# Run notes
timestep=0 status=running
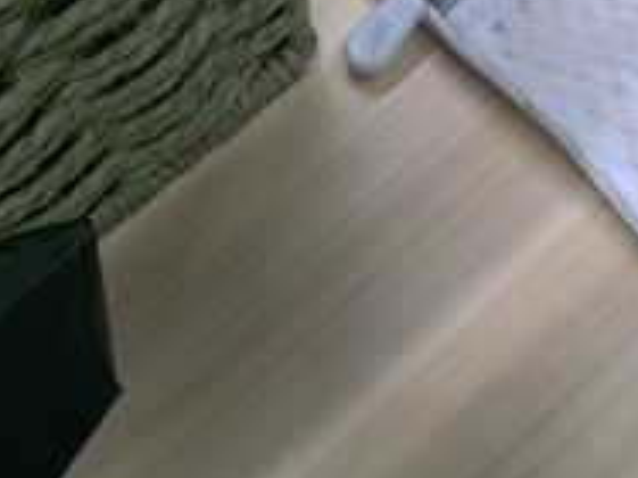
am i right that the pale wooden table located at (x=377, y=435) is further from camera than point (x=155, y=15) yep
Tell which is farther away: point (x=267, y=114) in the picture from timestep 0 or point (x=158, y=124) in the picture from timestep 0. point (x=267, y=114) in the picture from timestep 0
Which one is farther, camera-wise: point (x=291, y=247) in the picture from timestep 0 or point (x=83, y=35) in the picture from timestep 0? point (x=291, y=247) in the picture from timestep 0
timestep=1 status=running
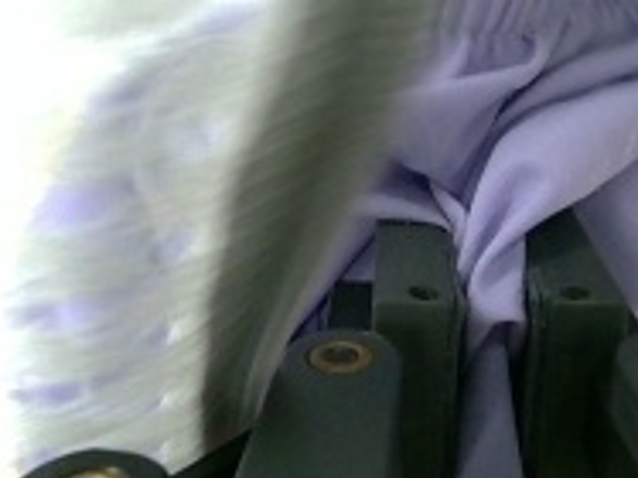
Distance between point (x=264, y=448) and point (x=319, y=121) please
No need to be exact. 5 cm
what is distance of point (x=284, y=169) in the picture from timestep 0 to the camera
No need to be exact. 16 cm
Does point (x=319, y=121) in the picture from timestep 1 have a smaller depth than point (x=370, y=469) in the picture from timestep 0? yep
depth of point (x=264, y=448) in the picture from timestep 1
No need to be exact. 6 cm
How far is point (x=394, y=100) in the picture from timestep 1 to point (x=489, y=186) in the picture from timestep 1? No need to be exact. 2 cm
